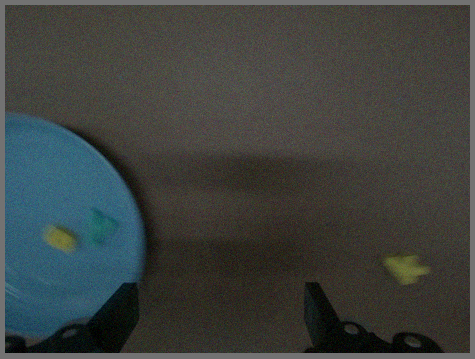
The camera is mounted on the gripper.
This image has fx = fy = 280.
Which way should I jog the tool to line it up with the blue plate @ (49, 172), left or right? The blue plate @ (49, 172) is positioned to the gripper's left.
